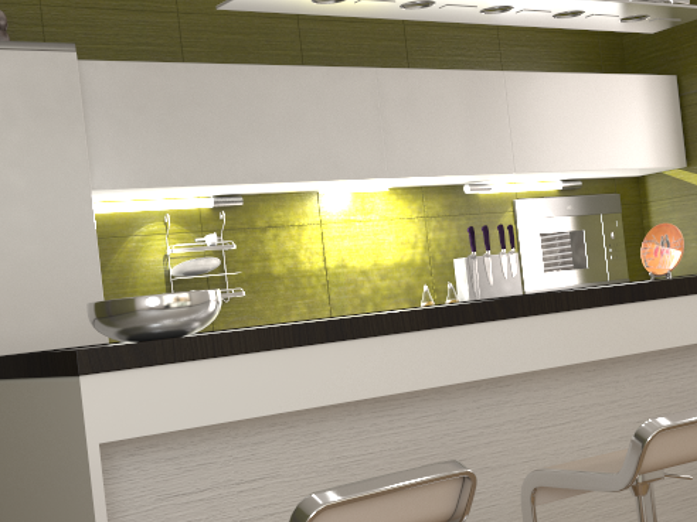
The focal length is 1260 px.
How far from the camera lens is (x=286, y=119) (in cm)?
463

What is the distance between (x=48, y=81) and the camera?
403 centimetres

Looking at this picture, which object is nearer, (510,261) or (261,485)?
(261,485)

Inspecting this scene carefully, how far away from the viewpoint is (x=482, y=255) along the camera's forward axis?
550 centimetres

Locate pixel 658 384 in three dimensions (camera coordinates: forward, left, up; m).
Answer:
(3.76, -0.94, -0.38)

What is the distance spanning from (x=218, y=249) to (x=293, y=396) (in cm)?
203

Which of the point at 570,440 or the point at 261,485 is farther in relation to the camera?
the point at 570,440

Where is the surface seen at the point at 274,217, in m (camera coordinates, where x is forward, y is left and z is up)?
(4.95, 0.29, 0.17)

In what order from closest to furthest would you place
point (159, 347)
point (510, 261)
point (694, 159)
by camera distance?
1. point (159, 347)
2. point (510, 261)
3. point (694, 159)

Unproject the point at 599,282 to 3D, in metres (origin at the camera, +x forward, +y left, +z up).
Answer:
(5.84, -1.18, -0.10)

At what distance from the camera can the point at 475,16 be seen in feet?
12.4

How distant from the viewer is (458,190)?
17.9 feet

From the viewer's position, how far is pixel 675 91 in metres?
5.77

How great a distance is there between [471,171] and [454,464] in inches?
114

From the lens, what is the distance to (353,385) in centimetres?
293

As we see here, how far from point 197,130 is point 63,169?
574 mm

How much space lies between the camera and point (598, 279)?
584 centimetres

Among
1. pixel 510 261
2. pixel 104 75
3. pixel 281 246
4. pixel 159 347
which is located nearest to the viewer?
pixel 159 347

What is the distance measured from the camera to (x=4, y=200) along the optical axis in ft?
12.9

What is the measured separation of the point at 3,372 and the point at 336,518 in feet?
3.74

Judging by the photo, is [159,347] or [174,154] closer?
[159,347]

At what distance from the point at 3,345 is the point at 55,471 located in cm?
122

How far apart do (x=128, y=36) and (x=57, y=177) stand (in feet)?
2.92
